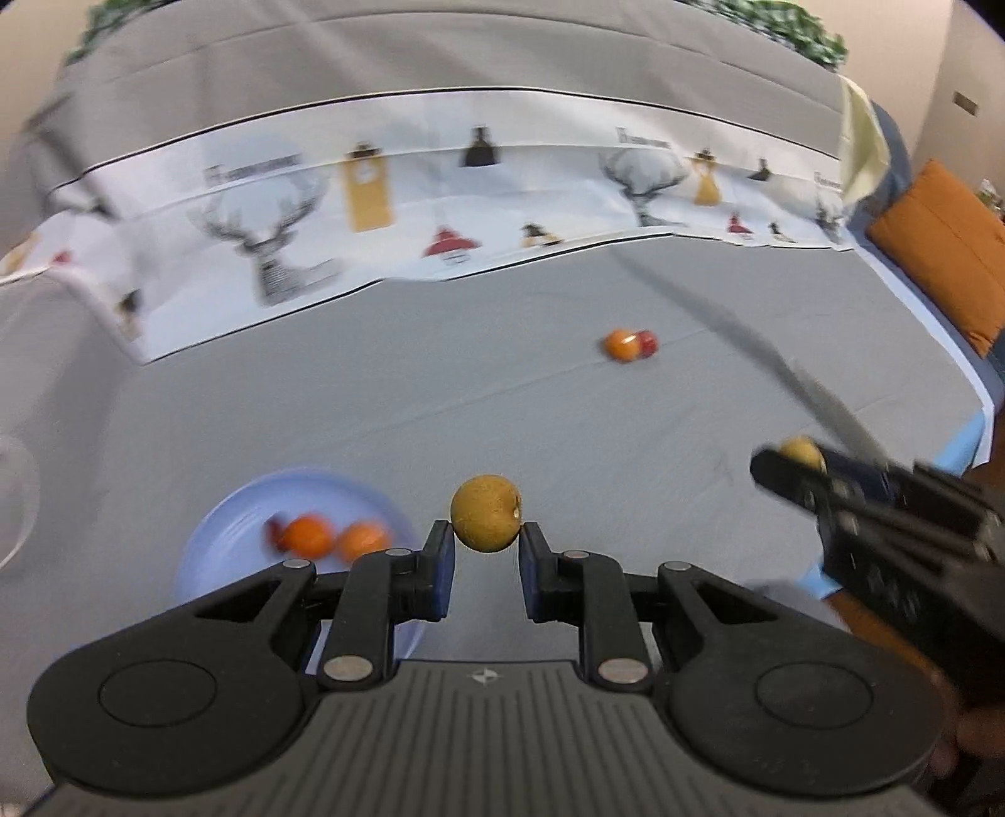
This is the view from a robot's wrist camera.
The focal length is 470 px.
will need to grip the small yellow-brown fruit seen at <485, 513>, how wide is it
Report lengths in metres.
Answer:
I'd put it at 0.023 m.
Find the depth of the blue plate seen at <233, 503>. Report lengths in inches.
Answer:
That's 13.1 in.
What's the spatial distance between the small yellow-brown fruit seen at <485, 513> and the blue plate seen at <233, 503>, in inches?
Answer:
My estimate is 11.1 in.
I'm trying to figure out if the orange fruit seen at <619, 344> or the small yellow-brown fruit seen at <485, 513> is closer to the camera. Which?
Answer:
The small yellow-brown fruit is nearer.
